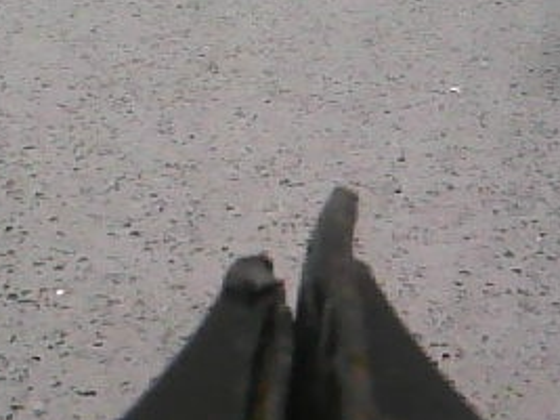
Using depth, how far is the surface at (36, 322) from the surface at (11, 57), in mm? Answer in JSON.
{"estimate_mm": 152}
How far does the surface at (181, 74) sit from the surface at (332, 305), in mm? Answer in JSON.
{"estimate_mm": 269}
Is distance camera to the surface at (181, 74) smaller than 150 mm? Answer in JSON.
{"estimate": false}
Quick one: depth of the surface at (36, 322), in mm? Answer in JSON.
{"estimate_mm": 245}
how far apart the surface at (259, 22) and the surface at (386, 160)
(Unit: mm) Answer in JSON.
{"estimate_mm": 120}
